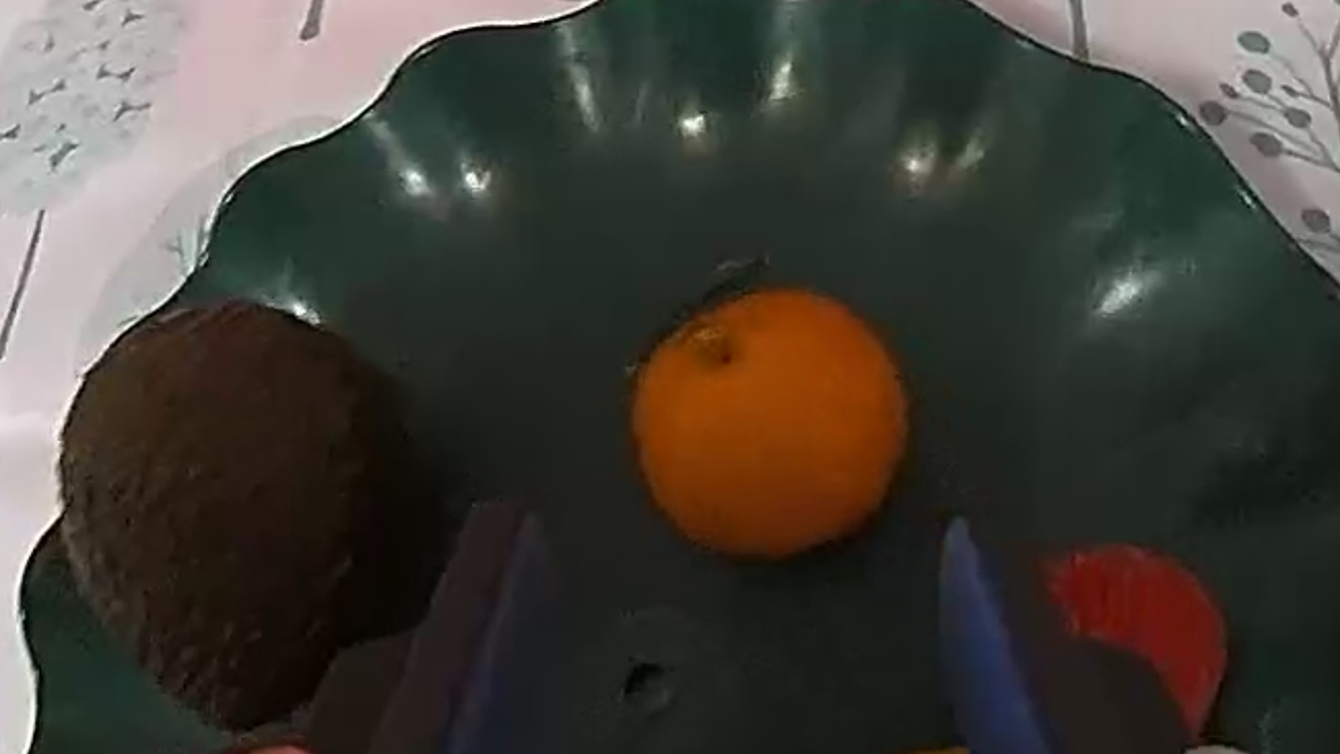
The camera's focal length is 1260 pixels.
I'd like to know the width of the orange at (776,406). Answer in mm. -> About 40 mm across.
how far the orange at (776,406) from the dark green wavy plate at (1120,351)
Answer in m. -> That's roughly 0.055 m.
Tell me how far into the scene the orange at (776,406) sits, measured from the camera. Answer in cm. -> Its depth is about 17.3 cm.
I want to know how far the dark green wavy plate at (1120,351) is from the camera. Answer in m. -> It's 0.187 m away.
